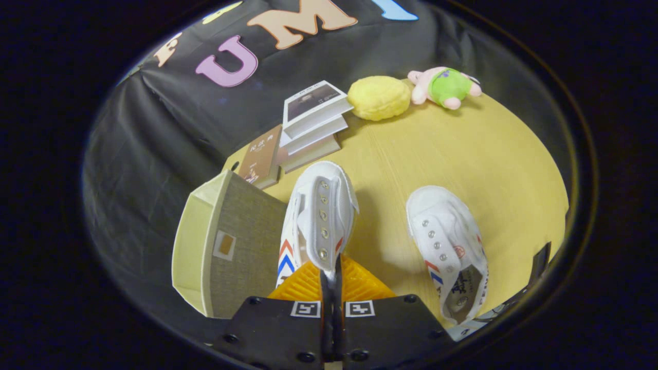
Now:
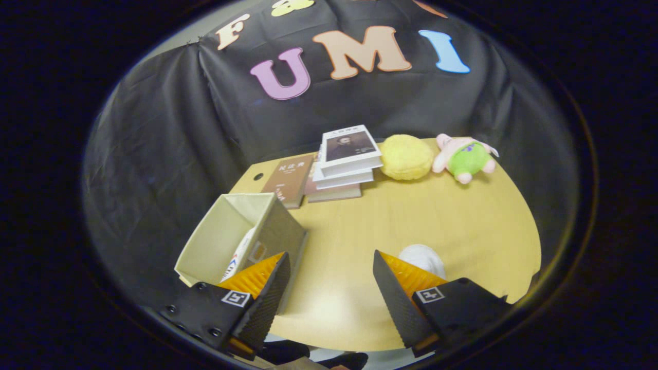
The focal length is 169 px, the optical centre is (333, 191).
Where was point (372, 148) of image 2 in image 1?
[336, 93]
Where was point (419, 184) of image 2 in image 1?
[404, 120]
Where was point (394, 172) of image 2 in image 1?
[369, 111]
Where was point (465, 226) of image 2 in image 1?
[476, 156]
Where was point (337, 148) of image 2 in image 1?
[299, 106]
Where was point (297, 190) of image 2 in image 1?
[270, 163]
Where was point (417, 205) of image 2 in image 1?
[409, 143]
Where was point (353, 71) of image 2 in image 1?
[298, 37]
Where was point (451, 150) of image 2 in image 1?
[426, 79]
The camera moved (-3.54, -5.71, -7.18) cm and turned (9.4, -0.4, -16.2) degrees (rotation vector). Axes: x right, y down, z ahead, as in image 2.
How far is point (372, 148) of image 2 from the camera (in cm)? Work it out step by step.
Same point in image 1: (336, 93)
Lens distortion: too large to triangulate
Depth by eye: about 45.6 cm
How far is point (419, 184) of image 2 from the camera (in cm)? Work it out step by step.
Same point in image 1: (404, 120)
Lens distortion: too large to triangulate
Depth by eye: about 44.4 cm
